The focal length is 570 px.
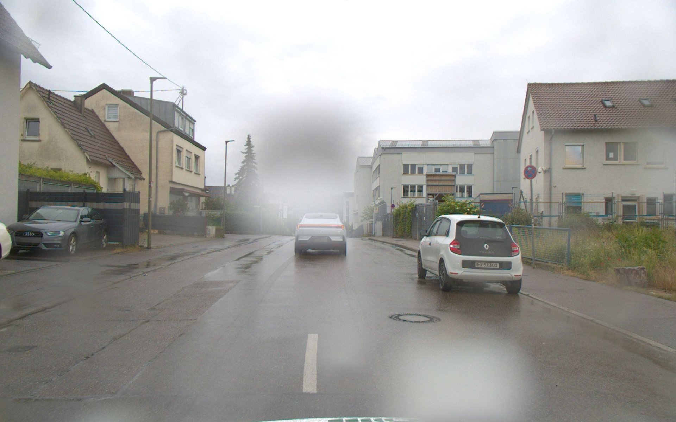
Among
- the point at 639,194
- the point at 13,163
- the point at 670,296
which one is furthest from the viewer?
the point at 639,194

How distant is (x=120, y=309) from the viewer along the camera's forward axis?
29.5ft

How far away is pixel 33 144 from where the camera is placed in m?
29.8

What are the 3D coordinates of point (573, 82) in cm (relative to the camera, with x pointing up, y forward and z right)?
(883, 4206, 1698)

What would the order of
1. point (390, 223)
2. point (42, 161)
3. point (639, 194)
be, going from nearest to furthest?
point (42, 161)
point (639, 194)
point (390, 223)

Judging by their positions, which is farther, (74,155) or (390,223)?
(390,223)

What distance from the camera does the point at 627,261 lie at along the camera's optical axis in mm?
15077

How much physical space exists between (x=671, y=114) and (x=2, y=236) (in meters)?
37.9

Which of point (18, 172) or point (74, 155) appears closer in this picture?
point (18, 172)

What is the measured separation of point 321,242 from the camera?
66.8ft

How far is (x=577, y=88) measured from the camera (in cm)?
4152

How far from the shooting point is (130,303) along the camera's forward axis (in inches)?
372

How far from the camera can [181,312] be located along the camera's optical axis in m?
8.61

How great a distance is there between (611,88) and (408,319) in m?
38.6

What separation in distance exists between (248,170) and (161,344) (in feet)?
203

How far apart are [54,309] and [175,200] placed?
30.0 metres

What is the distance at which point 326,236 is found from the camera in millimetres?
20321

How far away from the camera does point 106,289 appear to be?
11127mm

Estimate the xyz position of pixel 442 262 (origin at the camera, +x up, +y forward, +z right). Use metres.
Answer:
(-1.10, 12.04, 2.10)

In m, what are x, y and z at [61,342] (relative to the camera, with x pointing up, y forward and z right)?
(-1.51, 6.67, -3.31)

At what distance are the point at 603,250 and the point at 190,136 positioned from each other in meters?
35.2

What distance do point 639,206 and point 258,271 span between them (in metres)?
30.5

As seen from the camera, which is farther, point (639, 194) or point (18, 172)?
point (639, 194)
